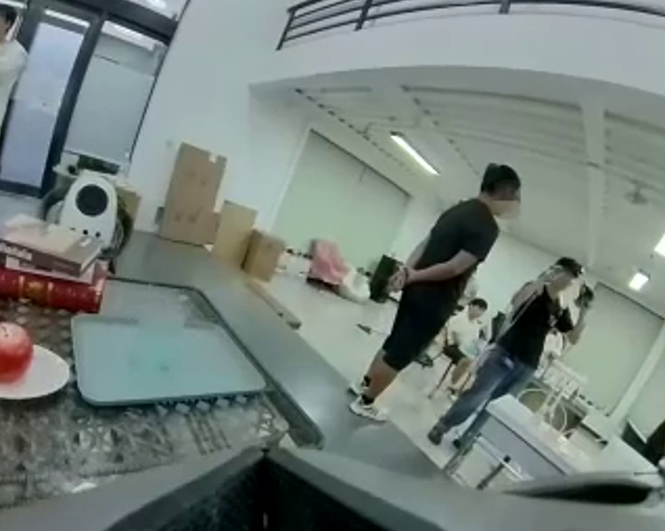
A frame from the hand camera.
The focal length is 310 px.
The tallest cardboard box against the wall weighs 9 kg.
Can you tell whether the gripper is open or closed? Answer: No, it isn't clear
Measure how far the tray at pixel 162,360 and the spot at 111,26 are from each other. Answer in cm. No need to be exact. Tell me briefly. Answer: Looks like 457 centimeters.
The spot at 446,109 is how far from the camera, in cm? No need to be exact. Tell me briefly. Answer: It's about 337 centimeters away.
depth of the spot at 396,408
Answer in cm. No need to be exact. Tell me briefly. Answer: Its depth is about 273 centimeters.
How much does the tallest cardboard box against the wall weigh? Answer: 9 kg
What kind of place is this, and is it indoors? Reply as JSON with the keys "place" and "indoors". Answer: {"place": "large room with white walls", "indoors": true}
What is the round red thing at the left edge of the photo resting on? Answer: A white plate
